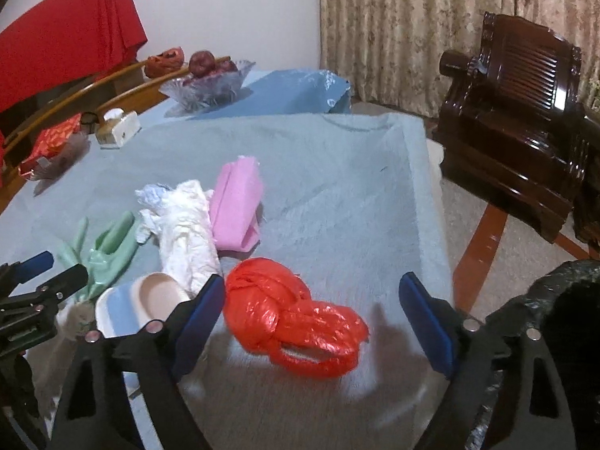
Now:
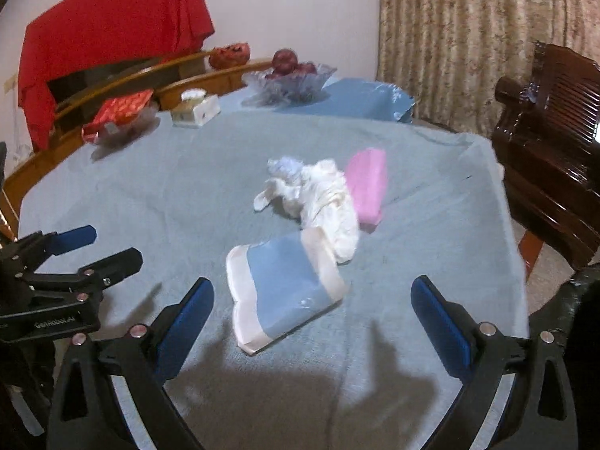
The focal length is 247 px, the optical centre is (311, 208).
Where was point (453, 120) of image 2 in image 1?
[401, 99]
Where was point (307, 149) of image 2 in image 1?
[207, 160]
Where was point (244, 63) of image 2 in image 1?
[179, 68]
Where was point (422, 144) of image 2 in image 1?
[333, 135]
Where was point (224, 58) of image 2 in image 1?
[158, 66]
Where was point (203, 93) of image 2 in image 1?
[120, 111]
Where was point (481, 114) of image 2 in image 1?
[430, 91]
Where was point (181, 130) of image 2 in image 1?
[105, 153]
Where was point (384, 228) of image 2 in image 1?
[263, 251]
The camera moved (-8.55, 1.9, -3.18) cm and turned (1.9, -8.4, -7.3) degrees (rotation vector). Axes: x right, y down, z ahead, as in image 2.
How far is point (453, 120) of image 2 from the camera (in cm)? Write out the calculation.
In image 1: (401, 99)
Lens distortion: too large to triangulate
Estimated depth ≈ 181.5 cm
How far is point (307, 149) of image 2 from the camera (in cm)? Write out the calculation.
In image 1: (207, 160)
Lens distortion: too large to triangulate
Estimated depth ≈ 37.4 cm
